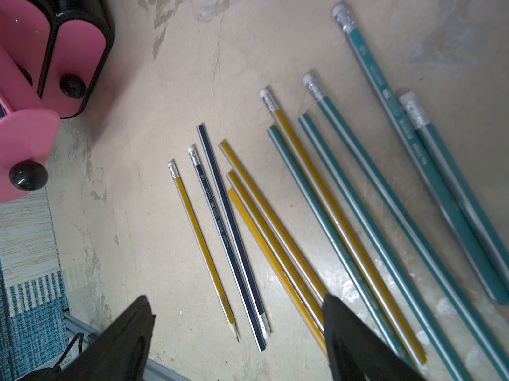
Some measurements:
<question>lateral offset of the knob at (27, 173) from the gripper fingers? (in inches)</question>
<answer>8.6 inches left, more or less.</answer>
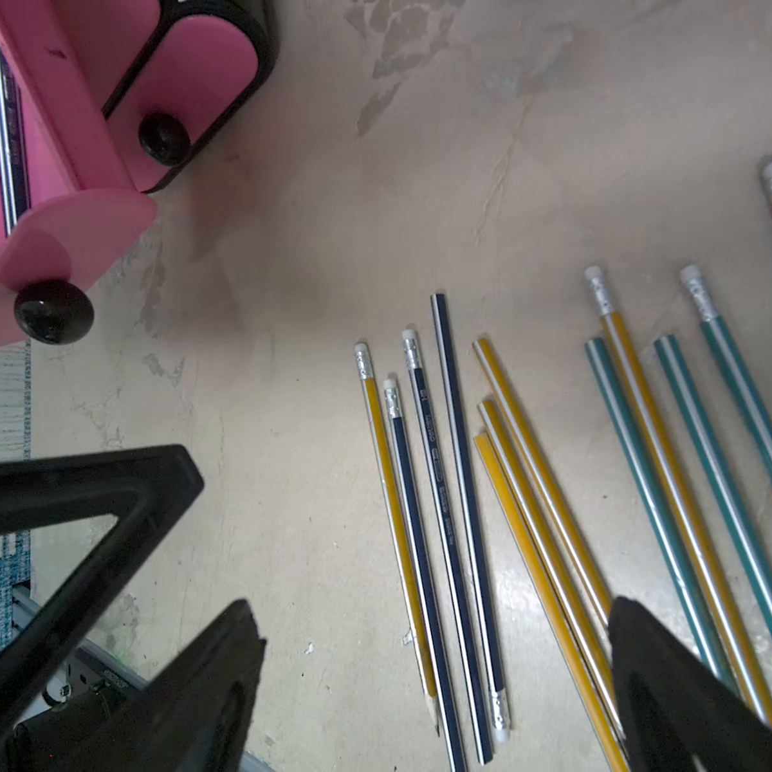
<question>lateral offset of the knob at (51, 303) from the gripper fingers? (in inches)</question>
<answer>7.3 inches left, more or less.</answer>
